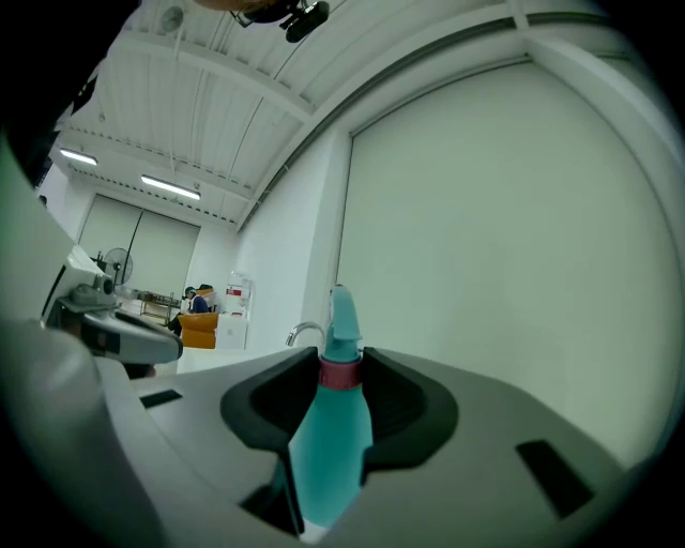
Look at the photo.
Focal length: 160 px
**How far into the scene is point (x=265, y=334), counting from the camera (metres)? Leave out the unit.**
1.033

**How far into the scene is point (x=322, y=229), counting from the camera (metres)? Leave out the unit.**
0.898

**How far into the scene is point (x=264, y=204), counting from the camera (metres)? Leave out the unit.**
2.231

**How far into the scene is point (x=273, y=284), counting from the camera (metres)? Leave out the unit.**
1.115

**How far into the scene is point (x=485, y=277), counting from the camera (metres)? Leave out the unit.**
0.406

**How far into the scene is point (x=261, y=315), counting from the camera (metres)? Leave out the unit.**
1.175

